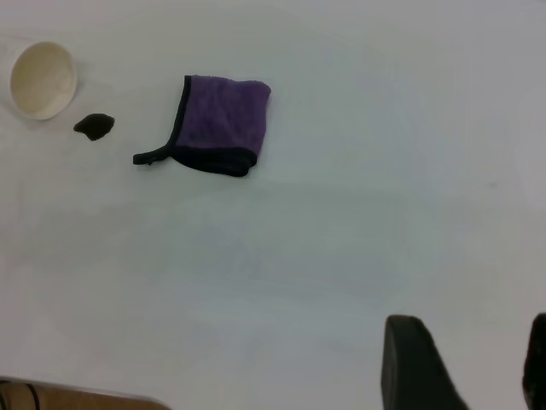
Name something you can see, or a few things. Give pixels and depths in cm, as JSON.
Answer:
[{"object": "rag", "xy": [223, 124], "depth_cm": 58.3}]

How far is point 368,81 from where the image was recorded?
629 millimetres

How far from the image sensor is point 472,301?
48.7 centimetres

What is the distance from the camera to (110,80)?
63.5 cm

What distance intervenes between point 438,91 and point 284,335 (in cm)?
34.7

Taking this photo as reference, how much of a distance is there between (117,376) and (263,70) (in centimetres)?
38.8

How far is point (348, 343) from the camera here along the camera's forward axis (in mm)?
468

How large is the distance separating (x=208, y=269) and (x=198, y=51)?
30.1cm

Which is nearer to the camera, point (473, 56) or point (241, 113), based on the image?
point (241, 113)

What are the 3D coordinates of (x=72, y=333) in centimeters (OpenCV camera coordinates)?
(-17.8, 11.3, 47.7)

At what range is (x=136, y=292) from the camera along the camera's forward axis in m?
0.496

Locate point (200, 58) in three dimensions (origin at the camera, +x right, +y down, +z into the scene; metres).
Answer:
(-0.085, -0.189, 0.653)

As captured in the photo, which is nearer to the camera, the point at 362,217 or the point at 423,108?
the point at 362,217

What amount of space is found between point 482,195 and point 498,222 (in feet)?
0.112

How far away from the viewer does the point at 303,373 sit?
1.494 feet

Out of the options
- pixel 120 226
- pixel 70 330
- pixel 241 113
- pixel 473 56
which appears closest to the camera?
pixel 70 330

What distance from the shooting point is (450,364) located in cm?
45.8

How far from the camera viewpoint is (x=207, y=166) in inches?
22.18
